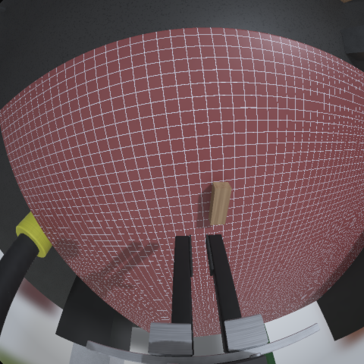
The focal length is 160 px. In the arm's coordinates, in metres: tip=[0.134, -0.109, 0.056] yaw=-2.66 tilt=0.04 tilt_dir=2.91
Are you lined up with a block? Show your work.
Block: pixel (219, 202)
Spot straight below the gripper: (193, 200)
Error right in the image ≈ 0.029 m
Error up in the image ≈ 0.005 m
Image right, in the arm's axes = (cos(yaw), sin(yaw)) = (cos(-2.66), sin(-2.66)) = (-0.886, -0.463)
Image up, in the arm's axes = (-sin(yaw), cos(yaw)) = (0.463, -0.886)
Move = error right · image right + error up · image up = 0.029 · (-0.886, -0.463) + 0.005 · (0.463, -0.886) = (-0.023, -0.018) m
Target = tip + move = (0.134, -0.109) + (-0.023, -0.018) = (0.111, -0.127) m
Length of the move = √((-0.023)² + (-0.018)²) = 0.029 m
Lined up (within 0.02 m)? 0.029 ≥ 0.02, so no
